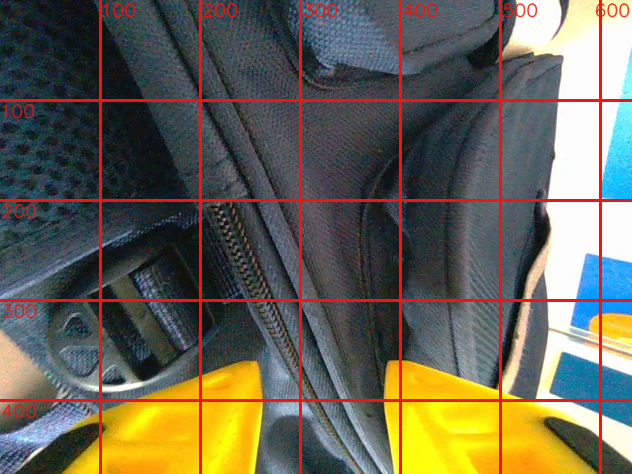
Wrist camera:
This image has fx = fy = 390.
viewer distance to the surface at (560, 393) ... 0.757 m
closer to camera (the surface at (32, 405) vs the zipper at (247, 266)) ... the zipper at (247, 266)
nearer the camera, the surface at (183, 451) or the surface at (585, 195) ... the surface at (183, 451)
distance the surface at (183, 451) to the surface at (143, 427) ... 0.013 m
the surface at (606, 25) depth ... 0.389 m
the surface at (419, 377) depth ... 0.080 m
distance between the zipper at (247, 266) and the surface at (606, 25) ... 0.484 m
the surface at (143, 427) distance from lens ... 0.066 m
